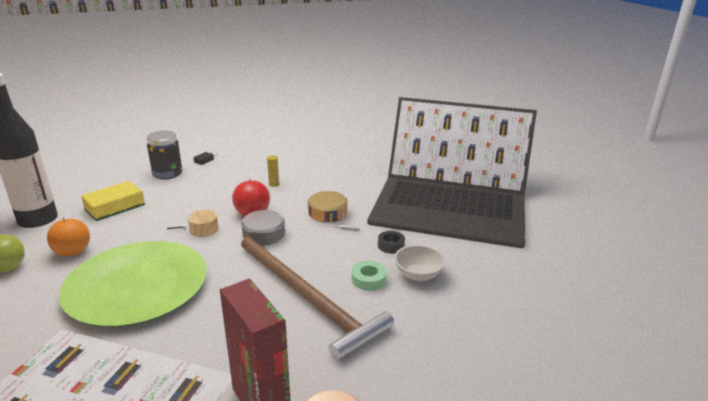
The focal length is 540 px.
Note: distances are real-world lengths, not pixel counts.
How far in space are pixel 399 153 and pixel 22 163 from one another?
0.784m

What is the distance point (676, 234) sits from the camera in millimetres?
1095

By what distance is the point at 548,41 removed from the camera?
2.698 meters

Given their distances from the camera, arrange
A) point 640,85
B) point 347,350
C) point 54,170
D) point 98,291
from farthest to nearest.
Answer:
point 640,85 → point 54,170 → point 98,291 → point 347,350

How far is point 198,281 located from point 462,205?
572mm

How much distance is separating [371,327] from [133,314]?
375 mm

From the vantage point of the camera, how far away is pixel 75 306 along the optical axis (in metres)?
0.853

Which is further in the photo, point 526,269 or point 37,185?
point 37,185

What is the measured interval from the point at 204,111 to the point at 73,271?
0.880 m

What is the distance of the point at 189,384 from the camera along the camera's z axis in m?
0.734

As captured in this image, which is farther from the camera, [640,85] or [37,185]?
[640,85]

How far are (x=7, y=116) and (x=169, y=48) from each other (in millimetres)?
1559

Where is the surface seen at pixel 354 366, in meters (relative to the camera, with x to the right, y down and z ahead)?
(0.001, 0.237, 0.768)

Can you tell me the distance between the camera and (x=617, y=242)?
106.4cm

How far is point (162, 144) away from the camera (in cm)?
123.5

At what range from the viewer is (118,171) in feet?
4.313

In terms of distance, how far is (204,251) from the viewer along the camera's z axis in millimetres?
1016

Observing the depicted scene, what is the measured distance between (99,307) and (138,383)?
0.188 m

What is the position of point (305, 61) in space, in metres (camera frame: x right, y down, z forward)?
(-0.204, -0.591, 2.279)

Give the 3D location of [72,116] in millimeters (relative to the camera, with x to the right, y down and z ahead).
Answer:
(-868, -258, 1650)

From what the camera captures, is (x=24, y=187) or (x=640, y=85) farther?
(x=640, y=85)

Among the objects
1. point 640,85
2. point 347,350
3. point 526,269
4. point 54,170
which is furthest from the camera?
point 640,85

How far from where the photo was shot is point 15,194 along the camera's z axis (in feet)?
3.423
